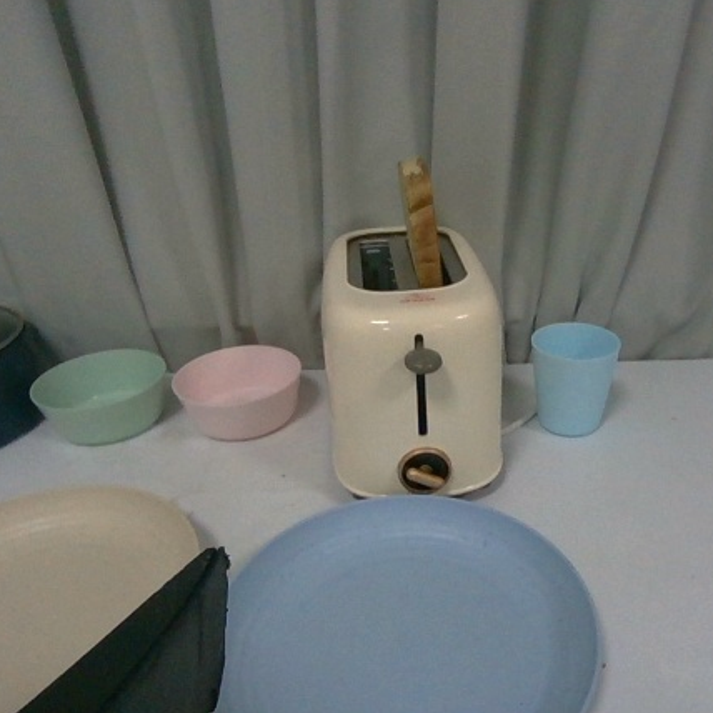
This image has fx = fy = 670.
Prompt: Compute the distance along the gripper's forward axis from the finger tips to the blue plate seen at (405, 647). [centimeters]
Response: 19.6 cm along the approach axis.

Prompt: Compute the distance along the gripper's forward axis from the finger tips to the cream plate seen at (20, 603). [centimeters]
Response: 23.4 cm along the approach axis.

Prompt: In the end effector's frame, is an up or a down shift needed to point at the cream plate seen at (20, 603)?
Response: Shift down.

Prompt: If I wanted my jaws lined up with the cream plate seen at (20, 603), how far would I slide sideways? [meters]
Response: It comes to 0.273 m to the left.

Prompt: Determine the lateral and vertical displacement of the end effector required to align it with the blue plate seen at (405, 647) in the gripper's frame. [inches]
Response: Move 0.7 in to the left and 10.2 in down.

